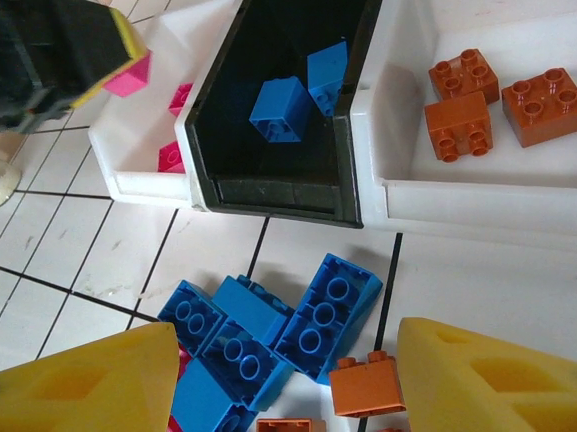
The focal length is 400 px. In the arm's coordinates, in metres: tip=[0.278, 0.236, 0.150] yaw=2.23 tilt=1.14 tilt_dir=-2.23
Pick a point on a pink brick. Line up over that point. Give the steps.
Pink brick: pixel (129, 75)
Going straight down, the gripper lands at: (422, 407)
Error right in the picture: about -0.133 m
Error up in the picture: about 0.207 m
Picture right, in the arm's axes = (cos(yaw), sin(yaw)) = (cos(2.23), sin(2.23)) = (-0.612, 0.790)
Picture up, in the arm's axes = (-sin(yaw), cos(yaw)) = (-0.790, -0.612)
Move = error right * picture right + error up * picture up = -0.133 * (-0.612, 0.790) + 0.207 * (-0.790, -0.612) = (-0.082, -0.232) m
Goal = tip + move = (0.278, 0.236) + (-0.082, -0.232) = (0.196, 0.004) m
Distance to move = sqrt((-0.082)^2 + (-0.232)^2) = 0.246 m
Lined up before the move (within 0.02 m)? 0.246 >= 0.02, so no
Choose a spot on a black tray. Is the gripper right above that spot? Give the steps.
Black tray: pixel (287, 197)
Going straight down, the gripper lands at: (422, 407)
Error right in the picture: about -0.049 m
Error up in the picture: about 0.116 m
Picture right, in the arm's axes = (cos(yaw), sin(yaw)) = (cos(2.23), sin(2.23)) = (-0.612, 0.790)
Picture up, in the arm's axes = (-sin(yaw), cos(yaw)) = (-0.790, -0.612)
Move = error right * picture right + error up * picture up = -0.049 * (-0.612, 0.790) + 0.116 * (-0.790, -0.612) = (-0.062, -0.110) m
Goal = tip + move = (0.278, 0.236) + (-0.062, -0.110) = (0.216, 0.126) m
Distance to move = sqrt((-0.062)^2 + (-0.110)^2) = 0.126 m
Lined up (within 0.02 m)? 0.126 >= 0.02, so no
